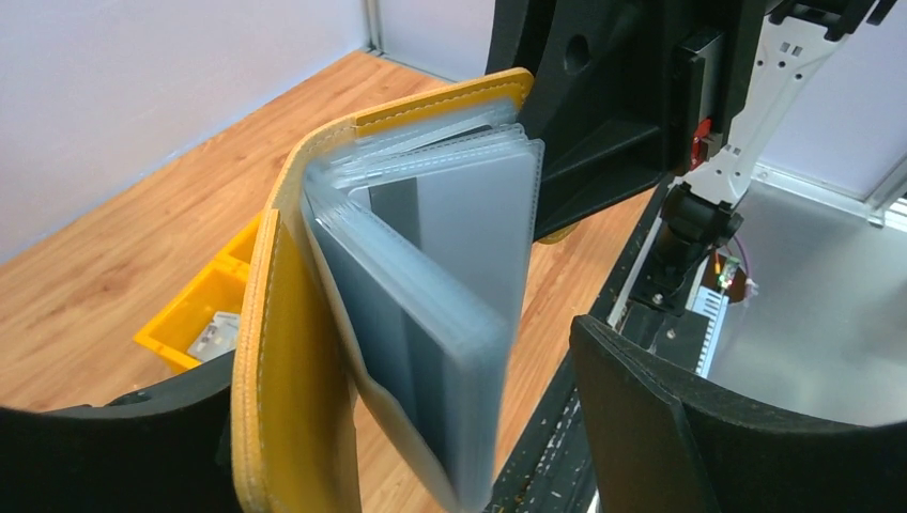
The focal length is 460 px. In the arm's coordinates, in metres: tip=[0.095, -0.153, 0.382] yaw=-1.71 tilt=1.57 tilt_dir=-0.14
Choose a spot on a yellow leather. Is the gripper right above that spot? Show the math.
Yellow leather: at (297, 363)
Going straight down, the gripper lands: below the picture
Offset right in the picture ≈ -0.032 m
Offset up in the picture ≈ -0.039 m (measured parallel to the ground, though from here the point appears above the landing spot)
Picture right, in the arm's axes = (cos(yaw), sin(yaw)) = (cos(-1.71), sin(-1.71)) = (-0.139, -0.990)
Picture up, in the arm's axes = (-sin(yaw), cos(yaw)) = (0.990, -0.139)
Move = offset right * picture right + offset up * picture up = -0.032 * (-0.139, -0.990) + (-0.039) * (0.990, -0.139) = (-0.034, 0.037) m
Goal = tip + move = (0.095, -0.153) + (-0.034, 0.037) = (0.061, -0.116) m
Length of the move = sqrt((-0.034)^2 + 0.037^2) = 0.050 m
Lined up (within 0.02 m)? 0.050 >= 0.02, so no
